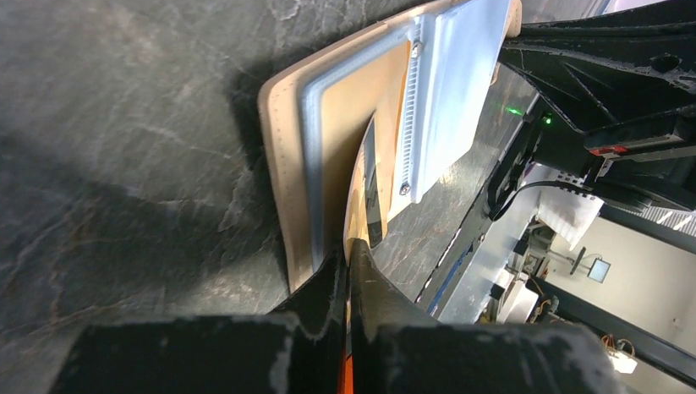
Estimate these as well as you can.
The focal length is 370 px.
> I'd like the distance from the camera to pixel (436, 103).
0.160 meters
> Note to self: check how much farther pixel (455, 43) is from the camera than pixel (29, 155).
0.083 meters
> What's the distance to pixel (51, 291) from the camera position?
0.076 meters
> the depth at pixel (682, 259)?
3.883 meters
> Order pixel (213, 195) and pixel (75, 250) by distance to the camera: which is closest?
pixel (75, 250)
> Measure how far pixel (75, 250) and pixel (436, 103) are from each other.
0.137 meters
